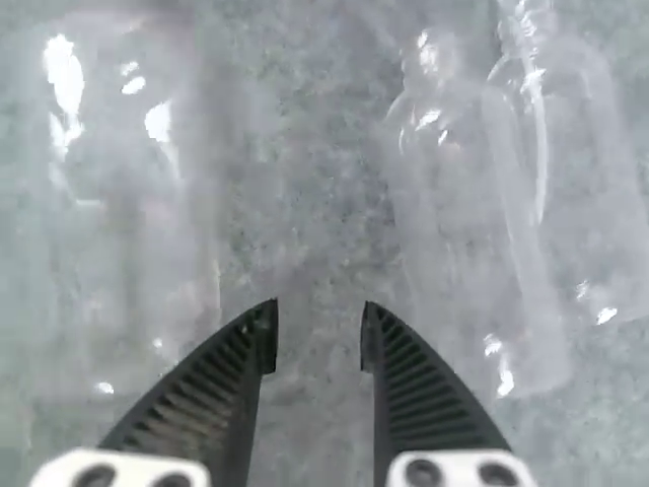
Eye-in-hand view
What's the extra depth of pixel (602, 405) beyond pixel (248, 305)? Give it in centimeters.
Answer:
2.9 centimetres.
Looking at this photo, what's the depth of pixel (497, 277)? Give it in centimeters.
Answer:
16.6 centimetres.
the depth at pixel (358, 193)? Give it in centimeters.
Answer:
15.7 centimetres.
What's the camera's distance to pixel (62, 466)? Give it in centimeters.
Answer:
7.2 centimetres.
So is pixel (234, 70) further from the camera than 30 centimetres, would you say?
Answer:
No.
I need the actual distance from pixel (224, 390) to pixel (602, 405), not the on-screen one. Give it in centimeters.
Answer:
14.8 centimetres.
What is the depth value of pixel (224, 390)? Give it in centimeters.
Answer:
9.5 centimetres.
